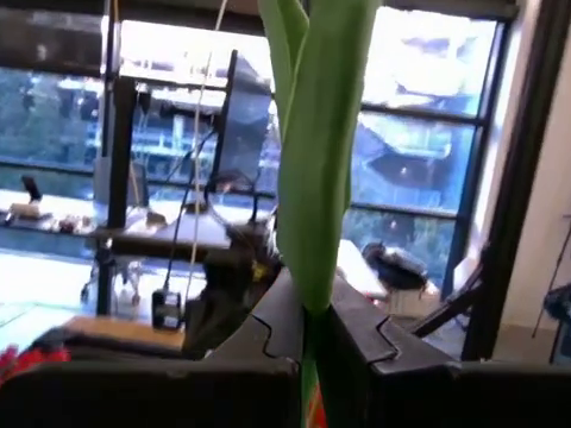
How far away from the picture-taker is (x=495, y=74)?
10.628ft

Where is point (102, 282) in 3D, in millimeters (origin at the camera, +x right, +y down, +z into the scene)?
(-1091, 408, 2255)

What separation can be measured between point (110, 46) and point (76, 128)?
2.487 feet

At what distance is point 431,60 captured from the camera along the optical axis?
3.29 meters

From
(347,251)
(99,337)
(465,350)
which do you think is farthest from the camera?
(347,251)

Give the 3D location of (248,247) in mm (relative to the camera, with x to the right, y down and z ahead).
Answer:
(-51, 46, 517)

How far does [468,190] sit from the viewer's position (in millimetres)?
3449

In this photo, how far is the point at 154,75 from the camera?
3.17 meters

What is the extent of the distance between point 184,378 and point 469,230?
3743 mm

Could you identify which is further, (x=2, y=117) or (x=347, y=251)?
(x=2, y=117)

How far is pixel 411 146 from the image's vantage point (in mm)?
3420

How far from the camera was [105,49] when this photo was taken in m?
3.07

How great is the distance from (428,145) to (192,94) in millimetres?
2084

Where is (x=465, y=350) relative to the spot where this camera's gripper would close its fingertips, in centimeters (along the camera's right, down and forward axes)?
(28.2, 19.9, 51.1)

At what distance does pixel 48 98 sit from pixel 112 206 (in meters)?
2.86

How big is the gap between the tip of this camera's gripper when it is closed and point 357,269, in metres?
1.14

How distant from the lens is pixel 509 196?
1.885 feet

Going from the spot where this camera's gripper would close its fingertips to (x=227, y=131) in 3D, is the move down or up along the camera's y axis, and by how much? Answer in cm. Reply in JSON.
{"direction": "up", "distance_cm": 22.2}

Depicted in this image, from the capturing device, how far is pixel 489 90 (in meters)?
3.28

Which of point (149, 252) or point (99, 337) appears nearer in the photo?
point (99, 337)

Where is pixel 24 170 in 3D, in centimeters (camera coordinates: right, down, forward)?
(-230.7, -38.4, 331.1)

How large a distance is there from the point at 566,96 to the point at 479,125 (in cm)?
62.1

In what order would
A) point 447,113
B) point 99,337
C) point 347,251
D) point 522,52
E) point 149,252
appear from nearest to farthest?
1. point 99,337
2. point 149,252
3. point 347,251
4. point 522,52
5. point 447,113

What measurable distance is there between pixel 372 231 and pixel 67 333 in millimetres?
3073

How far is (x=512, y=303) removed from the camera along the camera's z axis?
320.2 cm

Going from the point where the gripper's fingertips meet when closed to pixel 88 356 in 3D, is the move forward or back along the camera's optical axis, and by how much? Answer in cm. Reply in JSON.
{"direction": "forward", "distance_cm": 54.2}
